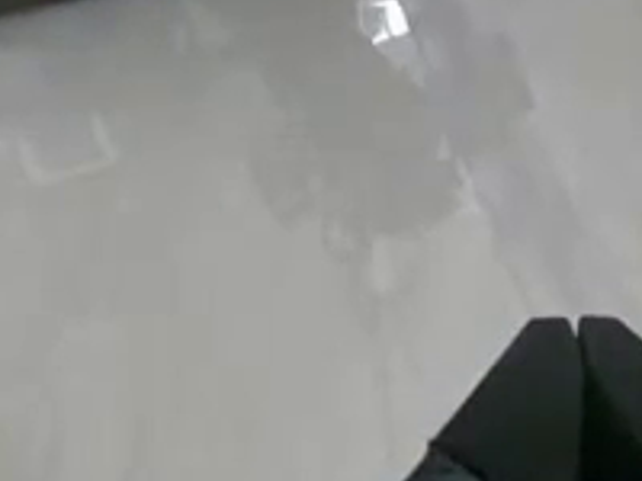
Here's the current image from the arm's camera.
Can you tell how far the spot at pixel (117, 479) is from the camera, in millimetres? 267 mm.
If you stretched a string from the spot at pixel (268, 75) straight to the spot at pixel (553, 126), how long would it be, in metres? 0.126 m.
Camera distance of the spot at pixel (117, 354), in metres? 0.304 m.
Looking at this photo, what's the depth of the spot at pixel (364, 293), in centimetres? 29.6 cm.
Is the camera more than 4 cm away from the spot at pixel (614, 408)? Yes.
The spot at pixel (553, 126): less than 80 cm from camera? Yes.
